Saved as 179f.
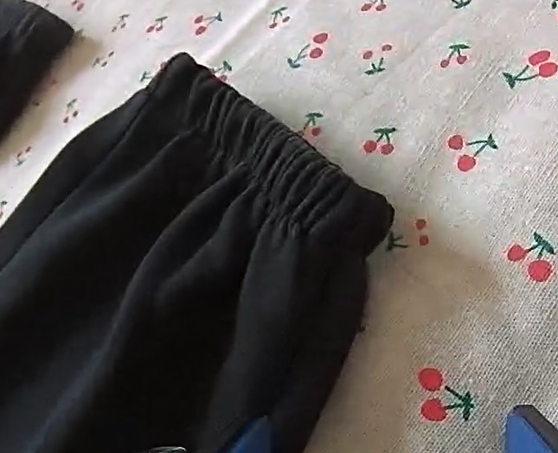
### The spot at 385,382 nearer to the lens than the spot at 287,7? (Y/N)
Y

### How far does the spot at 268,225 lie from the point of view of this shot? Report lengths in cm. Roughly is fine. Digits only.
18

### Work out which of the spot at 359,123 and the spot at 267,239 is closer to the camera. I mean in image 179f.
spot at 267,239

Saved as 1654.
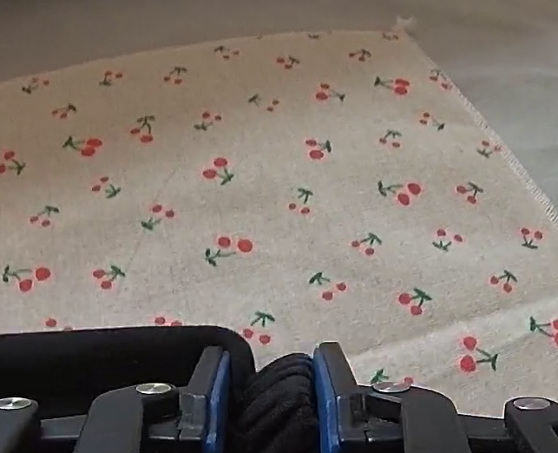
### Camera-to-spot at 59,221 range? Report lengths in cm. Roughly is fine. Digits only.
23

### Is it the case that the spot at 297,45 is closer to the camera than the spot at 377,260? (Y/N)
N

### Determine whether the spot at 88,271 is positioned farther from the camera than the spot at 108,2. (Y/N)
N

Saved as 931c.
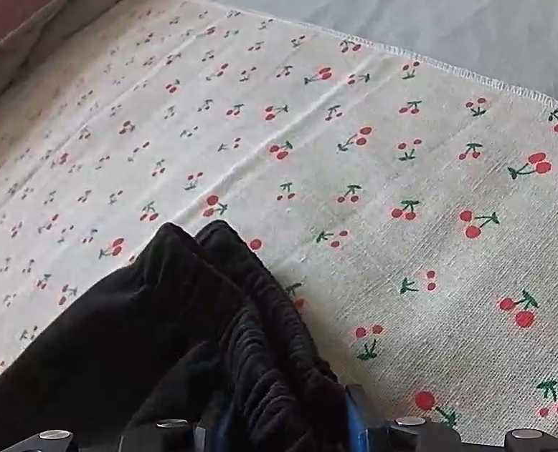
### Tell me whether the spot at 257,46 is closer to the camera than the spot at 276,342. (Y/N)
N

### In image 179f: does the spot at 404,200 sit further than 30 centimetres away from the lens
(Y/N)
N

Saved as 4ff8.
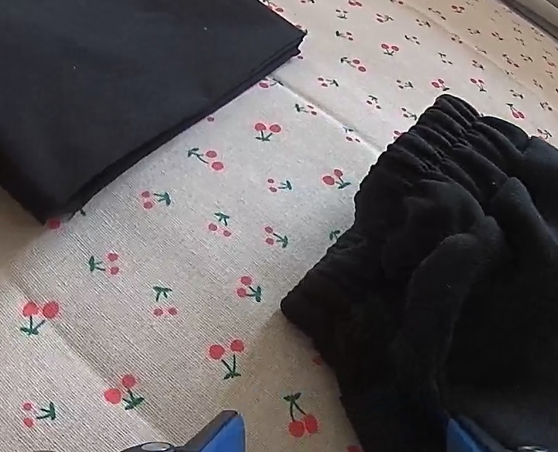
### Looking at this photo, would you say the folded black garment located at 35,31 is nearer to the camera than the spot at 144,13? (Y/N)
Y

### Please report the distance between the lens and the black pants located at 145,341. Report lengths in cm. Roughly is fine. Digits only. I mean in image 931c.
16

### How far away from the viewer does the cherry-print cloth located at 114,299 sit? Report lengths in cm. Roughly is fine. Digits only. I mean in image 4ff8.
19

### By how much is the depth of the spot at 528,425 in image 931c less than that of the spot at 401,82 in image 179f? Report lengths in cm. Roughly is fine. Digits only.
7

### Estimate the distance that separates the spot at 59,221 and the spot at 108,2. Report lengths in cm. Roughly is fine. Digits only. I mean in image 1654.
17

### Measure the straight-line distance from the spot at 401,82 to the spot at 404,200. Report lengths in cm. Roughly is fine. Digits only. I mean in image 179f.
5

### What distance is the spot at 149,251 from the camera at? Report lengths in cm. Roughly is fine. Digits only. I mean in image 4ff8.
21

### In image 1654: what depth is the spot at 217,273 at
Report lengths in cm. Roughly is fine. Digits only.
22

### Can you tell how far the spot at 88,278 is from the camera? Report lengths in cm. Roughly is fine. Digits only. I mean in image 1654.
22

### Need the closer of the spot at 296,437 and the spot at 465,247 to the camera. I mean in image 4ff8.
spot at 465,247

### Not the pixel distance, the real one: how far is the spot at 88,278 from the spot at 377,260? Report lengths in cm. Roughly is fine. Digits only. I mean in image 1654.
10

